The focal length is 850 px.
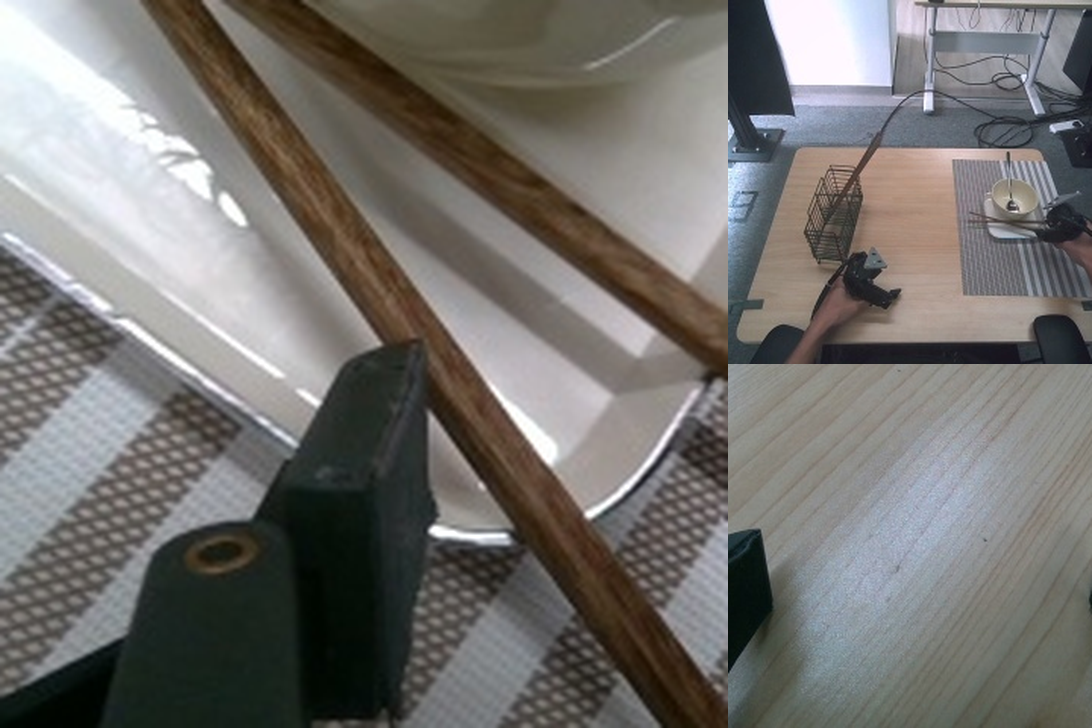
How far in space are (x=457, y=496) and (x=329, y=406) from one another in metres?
0.045

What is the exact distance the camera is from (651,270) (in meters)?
0.112

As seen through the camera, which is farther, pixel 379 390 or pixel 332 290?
pixel 332 290

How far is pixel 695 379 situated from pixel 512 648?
0.158ft

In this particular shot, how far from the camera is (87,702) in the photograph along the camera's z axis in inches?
2.75

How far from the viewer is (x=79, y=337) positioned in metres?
0.136

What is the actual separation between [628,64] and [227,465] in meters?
0.081

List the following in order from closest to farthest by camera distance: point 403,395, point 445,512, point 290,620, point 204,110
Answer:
point 290,620 < point 403,395 < point 445,512 < point 204,110

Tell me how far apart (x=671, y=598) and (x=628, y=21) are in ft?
0.275

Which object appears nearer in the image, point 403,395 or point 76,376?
point 403,395

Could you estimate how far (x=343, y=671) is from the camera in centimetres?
7.5

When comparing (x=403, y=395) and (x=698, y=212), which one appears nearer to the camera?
(x=403, y=395)

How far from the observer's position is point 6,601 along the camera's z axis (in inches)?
5.00

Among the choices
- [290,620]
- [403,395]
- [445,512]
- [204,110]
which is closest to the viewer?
[290,620]

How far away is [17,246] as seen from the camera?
121mm

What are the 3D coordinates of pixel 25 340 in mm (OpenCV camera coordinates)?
(-49, -3, 136)

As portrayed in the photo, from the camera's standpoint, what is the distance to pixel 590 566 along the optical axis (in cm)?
9.0

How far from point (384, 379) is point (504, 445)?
0.016 m

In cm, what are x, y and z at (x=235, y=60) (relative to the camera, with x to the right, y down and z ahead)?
(-1.5, -3.7, 10.8)

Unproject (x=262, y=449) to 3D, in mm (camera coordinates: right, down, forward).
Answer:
(-15, 13, 132)

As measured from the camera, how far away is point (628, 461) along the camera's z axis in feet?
0.381

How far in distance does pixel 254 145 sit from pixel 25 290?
0.050 m

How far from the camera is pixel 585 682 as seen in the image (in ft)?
0.401
